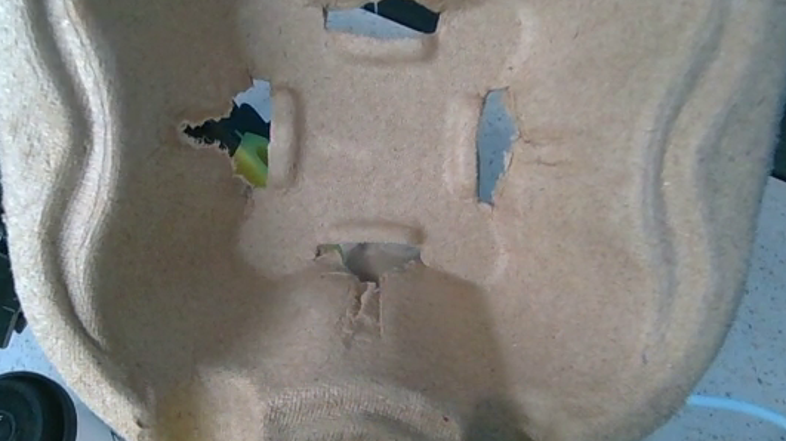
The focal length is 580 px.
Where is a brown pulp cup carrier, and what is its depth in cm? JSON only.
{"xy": [382, 107], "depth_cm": 11.6}
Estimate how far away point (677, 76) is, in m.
0.08
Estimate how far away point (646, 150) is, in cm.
8.1
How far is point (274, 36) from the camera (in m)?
0.11
